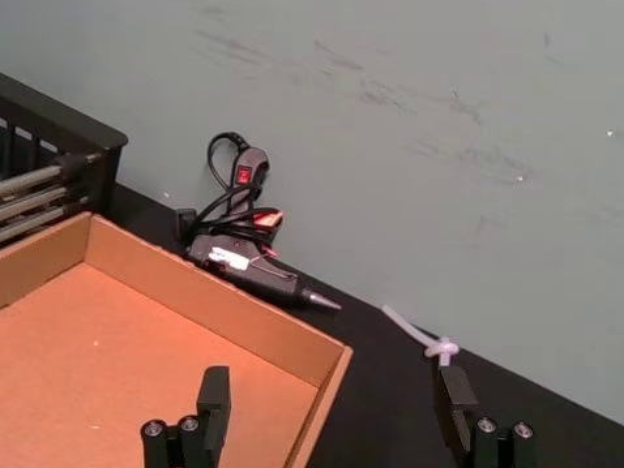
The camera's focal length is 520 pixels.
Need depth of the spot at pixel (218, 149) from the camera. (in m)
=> The depth is 0.431 metres.
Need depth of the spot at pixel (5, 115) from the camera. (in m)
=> The depth is 0.356 metres.
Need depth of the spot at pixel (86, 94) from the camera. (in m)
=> The depth is 0.458 metres.
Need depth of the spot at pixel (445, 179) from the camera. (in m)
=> The depth is 0.377 metres.
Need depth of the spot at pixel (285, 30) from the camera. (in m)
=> The depth is 0.378 metres.
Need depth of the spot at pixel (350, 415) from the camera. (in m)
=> The depth is 0.326 metres.
